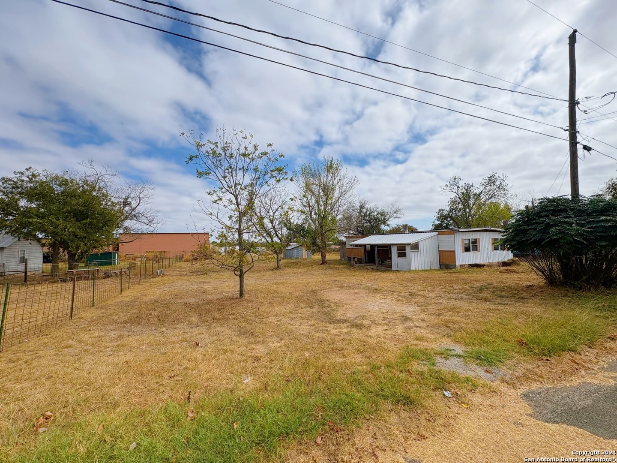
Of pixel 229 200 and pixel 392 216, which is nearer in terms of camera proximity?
pixel 229 200

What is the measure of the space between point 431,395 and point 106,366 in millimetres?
4571

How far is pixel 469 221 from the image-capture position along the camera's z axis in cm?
2984

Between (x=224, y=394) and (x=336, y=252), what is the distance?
44249mm

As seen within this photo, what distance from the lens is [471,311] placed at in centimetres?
647

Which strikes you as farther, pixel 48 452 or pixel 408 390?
pixel 408 390

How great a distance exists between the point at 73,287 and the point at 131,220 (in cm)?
1907

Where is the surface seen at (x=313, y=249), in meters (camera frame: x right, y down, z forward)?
(0.53, 1.97, 26.83)

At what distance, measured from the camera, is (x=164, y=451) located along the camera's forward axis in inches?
82.3

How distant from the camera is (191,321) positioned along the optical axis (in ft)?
20.5

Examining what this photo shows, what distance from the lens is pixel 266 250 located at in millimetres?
8805

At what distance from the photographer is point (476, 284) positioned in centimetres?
1071

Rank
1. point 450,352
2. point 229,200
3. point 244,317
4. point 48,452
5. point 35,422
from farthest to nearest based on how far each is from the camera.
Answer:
point 229,200 > point 244,317 > point 450,352 > point 35,422 > point 48,452

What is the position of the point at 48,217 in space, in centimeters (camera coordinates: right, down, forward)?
(-1433, -79, 1369)

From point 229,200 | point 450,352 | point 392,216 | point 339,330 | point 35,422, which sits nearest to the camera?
point 35,422

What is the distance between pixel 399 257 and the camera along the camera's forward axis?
59.8 feet

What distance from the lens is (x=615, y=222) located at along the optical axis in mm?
6398

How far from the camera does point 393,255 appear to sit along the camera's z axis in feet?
61.1

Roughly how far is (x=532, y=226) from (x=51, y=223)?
2193 centimetres

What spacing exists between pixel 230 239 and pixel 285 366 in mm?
5095

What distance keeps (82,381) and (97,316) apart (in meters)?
4.37

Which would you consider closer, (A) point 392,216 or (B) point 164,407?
(B) point 164,407

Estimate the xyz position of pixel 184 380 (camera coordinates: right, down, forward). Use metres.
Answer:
(-1.67, 1.99, 3.33)
